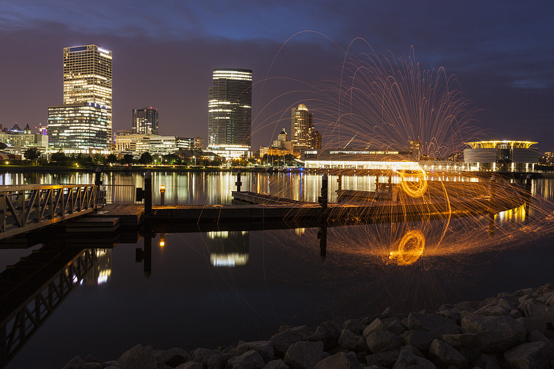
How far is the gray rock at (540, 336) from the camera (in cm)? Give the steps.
Edge pixels: (527, 336), (553, 338)
True size ≈ 37.0 cm
Size in the image = √((553 − 527)² + (338 − 336)²) = 26 px
Focal length ≈ 390 px
Distance = focal length × true size / size in the image = 390 × 37.0 / 26 = 555.0 cm
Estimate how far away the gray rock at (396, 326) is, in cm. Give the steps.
Edge pixels: (385, 321), (404, 332)
True size ≈ 32.3 cm
Size in the image = √((404 − 385)² + (332 − 321)²) = 22 px
Distance = focal length × true size / size in the image = 390 × 32.3 / 22 = 572.6 cm
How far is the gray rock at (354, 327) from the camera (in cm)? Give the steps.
Edge pixels: (345, 321), (363, 329)
True size ≈ 32.7 cm
Size in the image = √((363 − 345)² + (329 − 321)²) = 20 px
Distance = focal length × true size / size in the image = 390 × 32.7 / 20 = 637.7 cm
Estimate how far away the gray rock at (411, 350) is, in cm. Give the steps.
Edge pixels: (400, 350), (424, 355)
True size ≈ 31.7 cm
Size in the image = √((424 − 400)² + (355 − 350)²) = 25 px
Distance = focal length × true size / size in the image = 390 × 31.7 / 25 = 494.5 cm
